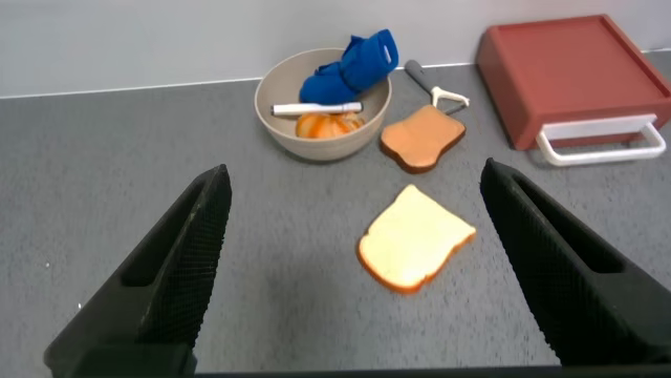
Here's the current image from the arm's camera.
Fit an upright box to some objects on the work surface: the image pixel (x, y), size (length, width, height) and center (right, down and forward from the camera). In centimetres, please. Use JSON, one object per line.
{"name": "beige bowl", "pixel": [282, 84], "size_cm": [20.0, 18.0, 9.2], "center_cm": [-1.9, -11.1, 52.7]}

